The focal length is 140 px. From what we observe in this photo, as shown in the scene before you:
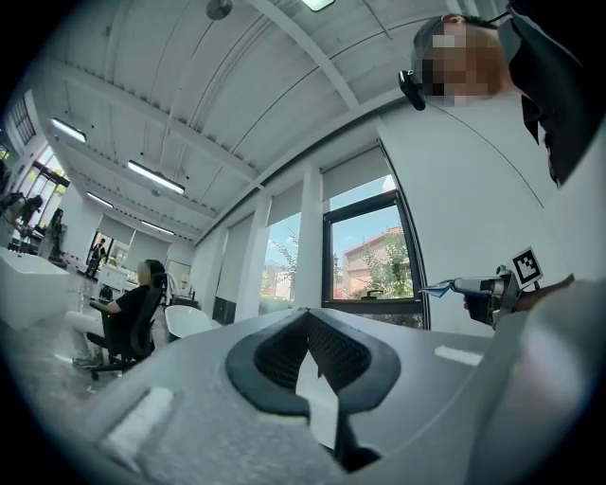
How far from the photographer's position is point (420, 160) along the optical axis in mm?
725

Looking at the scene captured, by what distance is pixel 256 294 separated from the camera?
157.0cm

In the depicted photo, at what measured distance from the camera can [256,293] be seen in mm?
1574

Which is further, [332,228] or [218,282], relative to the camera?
[218,282]

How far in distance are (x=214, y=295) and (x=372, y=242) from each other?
310.2cm

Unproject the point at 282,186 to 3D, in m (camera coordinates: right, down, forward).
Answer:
(-0.331, -0.747, 1.948)

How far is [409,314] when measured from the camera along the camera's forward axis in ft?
2.330

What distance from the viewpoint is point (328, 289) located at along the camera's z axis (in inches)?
44.34

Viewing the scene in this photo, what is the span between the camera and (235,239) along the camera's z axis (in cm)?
279.2

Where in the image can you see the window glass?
(369, 257)

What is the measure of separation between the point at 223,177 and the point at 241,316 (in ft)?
7.289

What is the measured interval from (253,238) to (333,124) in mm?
1628

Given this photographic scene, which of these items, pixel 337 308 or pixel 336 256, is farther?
pixel 336 256

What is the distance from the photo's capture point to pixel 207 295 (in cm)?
250.0

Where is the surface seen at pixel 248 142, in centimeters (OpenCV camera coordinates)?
(-76.9, -128.9, 163.1)

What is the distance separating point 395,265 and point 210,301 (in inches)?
128.09

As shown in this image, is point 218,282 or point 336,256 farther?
point 218,282

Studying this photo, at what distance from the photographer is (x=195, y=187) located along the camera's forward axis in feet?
7.809
